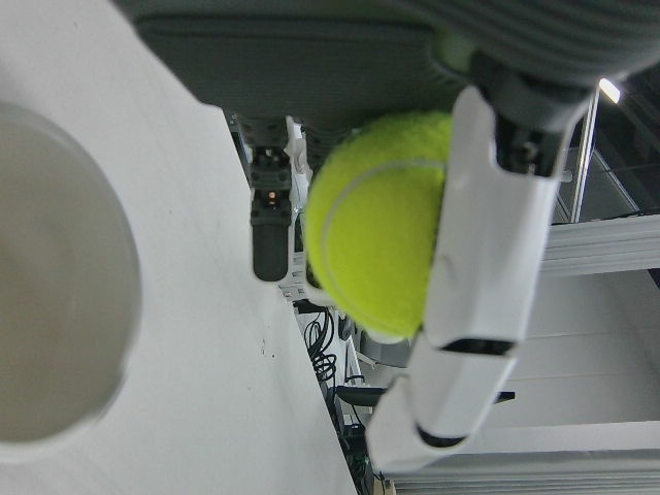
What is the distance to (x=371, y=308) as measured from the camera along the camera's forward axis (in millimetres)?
111

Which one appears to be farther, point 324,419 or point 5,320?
point 324,419

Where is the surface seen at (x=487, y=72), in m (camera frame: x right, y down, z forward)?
(0.024, -0.026, 0.072)

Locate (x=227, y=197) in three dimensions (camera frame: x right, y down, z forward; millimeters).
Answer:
(-112, -52, 512)

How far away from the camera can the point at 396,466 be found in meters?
0.109

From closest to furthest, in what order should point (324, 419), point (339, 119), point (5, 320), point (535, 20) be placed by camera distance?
point (535, 20) → point (339, 119) → point (5, 320) → point (324, 419)

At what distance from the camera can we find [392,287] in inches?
4.20

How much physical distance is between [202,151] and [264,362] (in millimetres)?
265

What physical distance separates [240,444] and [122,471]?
0.656ft

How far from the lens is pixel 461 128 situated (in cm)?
7.8

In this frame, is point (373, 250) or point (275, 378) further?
point (275, 378)

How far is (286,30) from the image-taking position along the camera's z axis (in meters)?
0.078

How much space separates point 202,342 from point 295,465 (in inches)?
13.17

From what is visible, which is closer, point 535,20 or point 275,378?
point 535,20

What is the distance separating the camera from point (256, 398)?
540 millimetres

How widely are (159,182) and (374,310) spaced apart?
0.309 meters

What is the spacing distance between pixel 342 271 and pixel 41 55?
0.829 ft

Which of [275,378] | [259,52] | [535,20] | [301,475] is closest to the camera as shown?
[535,20]

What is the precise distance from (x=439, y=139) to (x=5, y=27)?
25.5cm

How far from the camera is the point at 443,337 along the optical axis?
8.5cm

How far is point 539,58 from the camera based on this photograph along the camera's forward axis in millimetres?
61

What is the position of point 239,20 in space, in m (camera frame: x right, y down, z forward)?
(-0.015, -0.037, 0.078)

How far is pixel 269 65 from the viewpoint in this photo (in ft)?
0.282
